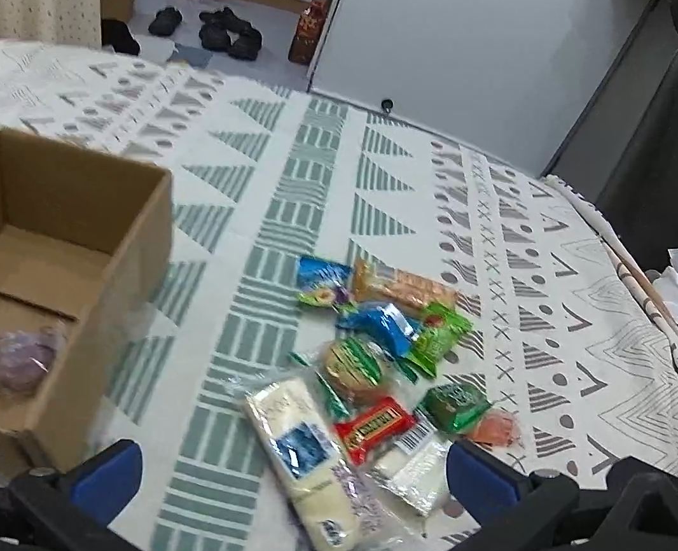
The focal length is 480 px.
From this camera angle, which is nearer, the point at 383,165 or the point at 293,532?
the point at 293,532

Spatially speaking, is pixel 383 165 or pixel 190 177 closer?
pixel 190 177

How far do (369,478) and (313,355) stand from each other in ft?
0.309

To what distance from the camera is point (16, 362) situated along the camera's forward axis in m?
0.227

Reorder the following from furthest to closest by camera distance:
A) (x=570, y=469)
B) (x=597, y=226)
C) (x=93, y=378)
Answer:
(x=597, y=226), (x=570, y=469), (x=93, y=378)

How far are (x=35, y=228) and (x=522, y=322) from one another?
44.7cm

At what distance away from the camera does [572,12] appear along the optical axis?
48.01 inches

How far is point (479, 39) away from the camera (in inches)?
53.41

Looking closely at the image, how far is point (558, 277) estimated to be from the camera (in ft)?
1.696

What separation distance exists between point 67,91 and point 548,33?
4.618ft

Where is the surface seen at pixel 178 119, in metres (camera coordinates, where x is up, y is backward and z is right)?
(0.190, -0.519, -0.185)

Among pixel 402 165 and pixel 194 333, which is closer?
pixel 194 333

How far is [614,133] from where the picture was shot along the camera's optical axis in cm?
127.8

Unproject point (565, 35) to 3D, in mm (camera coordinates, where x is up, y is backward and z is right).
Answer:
(800, -1279, 749)

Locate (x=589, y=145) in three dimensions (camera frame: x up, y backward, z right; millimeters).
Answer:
(456, -1400, 849)

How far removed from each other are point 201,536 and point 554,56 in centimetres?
163.4

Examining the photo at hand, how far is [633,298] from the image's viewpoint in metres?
0.514

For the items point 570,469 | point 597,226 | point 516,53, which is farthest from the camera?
point 516,53

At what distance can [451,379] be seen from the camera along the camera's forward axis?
37.2cm

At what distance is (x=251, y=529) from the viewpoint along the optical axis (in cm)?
24.0

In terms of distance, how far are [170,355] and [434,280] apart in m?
0.251

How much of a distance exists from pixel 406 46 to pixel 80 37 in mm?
1005

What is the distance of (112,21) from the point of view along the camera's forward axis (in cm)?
137.9
